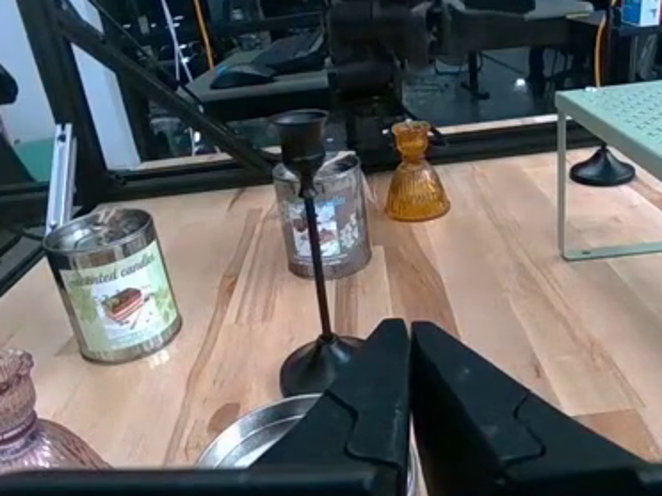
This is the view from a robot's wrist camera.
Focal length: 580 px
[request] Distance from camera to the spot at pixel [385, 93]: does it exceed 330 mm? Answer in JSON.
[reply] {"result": true}
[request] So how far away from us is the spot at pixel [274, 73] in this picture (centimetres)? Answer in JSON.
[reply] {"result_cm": 113.2}
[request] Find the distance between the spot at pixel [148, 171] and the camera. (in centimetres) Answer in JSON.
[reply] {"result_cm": 82.0}
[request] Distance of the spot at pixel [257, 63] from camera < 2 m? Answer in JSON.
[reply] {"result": true}
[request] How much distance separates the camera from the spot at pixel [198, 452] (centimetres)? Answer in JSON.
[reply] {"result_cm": 33.0}
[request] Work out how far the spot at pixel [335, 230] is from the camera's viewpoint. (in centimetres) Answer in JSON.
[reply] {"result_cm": 48.0}
